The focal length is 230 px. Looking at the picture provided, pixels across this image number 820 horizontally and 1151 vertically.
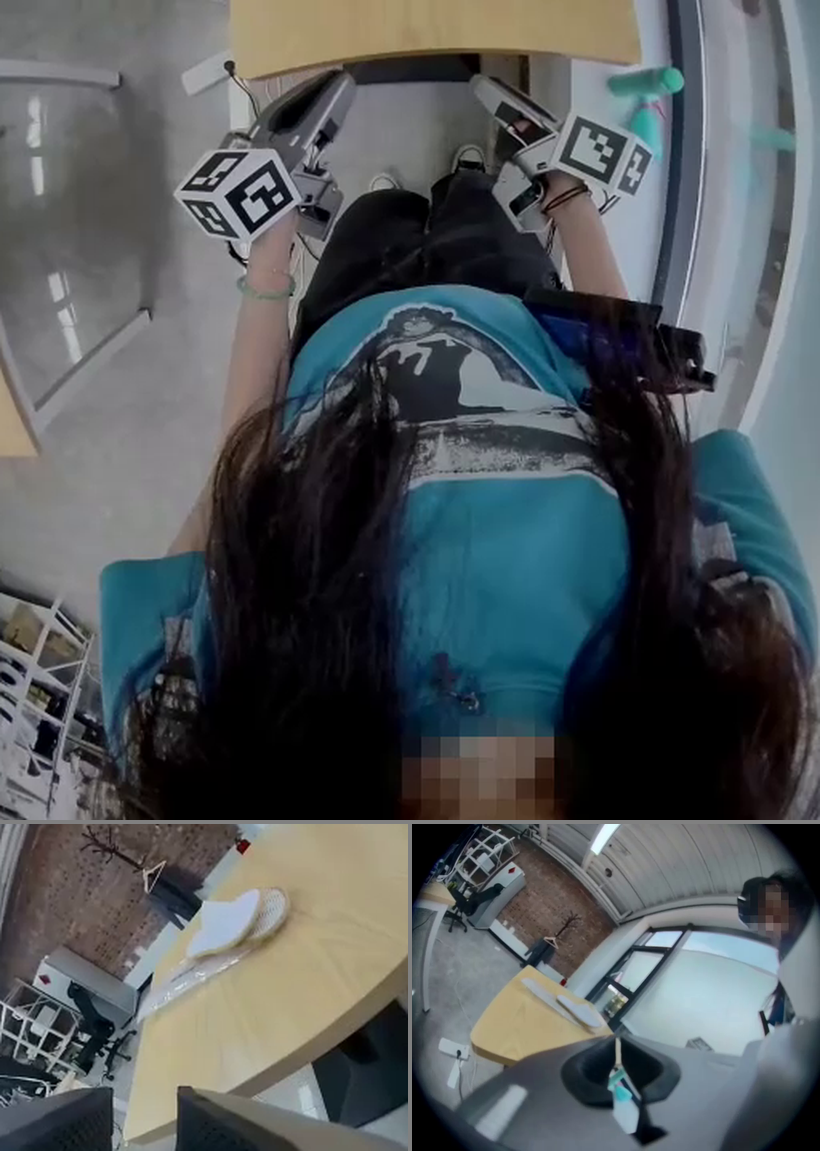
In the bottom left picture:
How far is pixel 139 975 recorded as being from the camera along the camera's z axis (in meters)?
3.177

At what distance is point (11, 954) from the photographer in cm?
275.5

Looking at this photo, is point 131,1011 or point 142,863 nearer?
point 142,863

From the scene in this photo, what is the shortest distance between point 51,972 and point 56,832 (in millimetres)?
1681

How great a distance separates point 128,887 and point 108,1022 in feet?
5.198

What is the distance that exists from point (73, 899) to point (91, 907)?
263mm

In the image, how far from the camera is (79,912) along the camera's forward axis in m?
2.522

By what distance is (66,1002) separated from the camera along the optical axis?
8.978 feet

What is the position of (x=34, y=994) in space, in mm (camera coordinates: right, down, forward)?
(-2758, 151, 3173)

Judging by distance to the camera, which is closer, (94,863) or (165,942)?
(94,863)

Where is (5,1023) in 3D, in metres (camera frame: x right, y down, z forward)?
(-3.344, 0.692, 3.049)

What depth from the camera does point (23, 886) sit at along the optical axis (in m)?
2.184

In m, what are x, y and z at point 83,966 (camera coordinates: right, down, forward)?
(-1.589, -0.271, 2.809)

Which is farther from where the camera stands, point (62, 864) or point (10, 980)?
point (10, 980)

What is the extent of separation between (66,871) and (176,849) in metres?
1.296

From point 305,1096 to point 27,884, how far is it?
336.0cm

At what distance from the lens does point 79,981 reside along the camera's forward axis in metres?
2.598

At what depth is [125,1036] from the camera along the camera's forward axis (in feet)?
8.846

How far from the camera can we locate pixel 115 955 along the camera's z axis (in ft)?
9.706

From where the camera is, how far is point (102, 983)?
9.458 feet

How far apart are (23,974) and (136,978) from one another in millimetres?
1909
